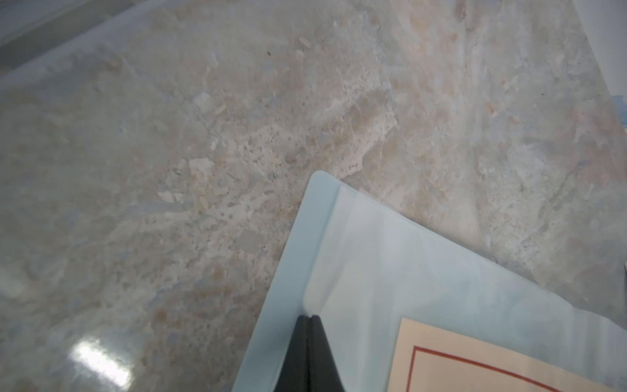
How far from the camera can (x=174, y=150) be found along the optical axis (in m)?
0.08

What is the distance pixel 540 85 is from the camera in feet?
0.63

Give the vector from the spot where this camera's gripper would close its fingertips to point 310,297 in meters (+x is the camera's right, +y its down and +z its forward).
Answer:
(0.001, -0.009, 0.005)

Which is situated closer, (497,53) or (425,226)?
(425,226)

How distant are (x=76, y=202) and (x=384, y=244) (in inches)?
5.04

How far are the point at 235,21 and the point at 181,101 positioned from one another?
0.04m

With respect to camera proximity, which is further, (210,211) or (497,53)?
(497,53)

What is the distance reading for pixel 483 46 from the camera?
16.3cm

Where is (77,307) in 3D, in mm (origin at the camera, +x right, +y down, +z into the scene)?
(-76, 33, 72)

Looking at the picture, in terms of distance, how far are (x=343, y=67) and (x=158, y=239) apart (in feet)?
0.37

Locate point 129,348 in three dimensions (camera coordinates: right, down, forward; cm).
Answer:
(-6.2, 4.8, 7.6)

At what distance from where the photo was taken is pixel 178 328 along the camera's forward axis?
0.08 meters

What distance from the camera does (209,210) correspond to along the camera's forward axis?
8.8 cm

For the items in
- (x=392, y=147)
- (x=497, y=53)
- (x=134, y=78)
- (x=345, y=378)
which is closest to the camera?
(x=134, y=78)

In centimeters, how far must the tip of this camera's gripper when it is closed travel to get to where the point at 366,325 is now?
3.4

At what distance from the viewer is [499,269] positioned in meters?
0.15

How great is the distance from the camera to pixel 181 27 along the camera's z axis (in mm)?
88

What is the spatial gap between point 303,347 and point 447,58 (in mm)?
181

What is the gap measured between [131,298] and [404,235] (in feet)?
0.41

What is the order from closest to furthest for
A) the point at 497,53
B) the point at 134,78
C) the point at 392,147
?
the point at 134,78
the point at 392,147
the point at 497,53

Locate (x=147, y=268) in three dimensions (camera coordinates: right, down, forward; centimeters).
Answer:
(-5.9, 2.3, 7.9)

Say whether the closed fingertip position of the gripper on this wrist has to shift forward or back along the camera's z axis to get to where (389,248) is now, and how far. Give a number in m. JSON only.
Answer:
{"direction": "forward", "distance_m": 0.023}

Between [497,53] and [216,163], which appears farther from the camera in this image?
[497,53]

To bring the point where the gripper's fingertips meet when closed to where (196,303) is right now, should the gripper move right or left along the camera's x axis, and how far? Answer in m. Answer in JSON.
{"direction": "left", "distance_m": 0.043}

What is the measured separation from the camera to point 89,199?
0.07 metres

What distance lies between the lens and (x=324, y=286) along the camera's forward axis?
0.10 m

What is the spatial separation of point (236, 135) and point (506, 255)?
0.20 m
